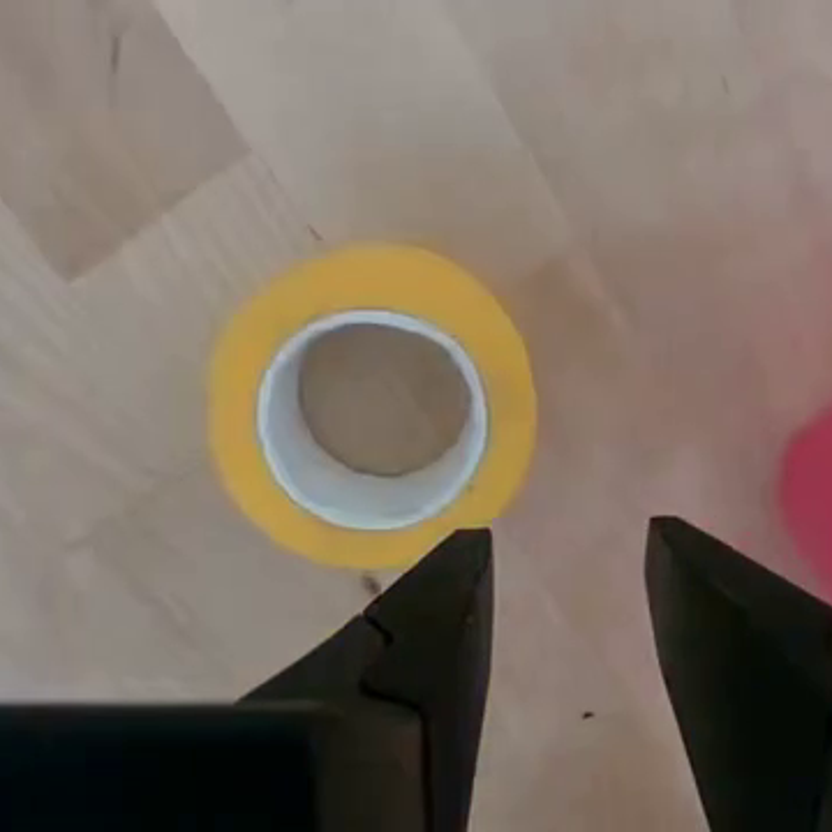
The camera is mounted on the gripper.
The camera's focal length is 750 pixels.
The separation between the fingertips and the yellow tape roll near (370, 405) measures 6.9 cm.
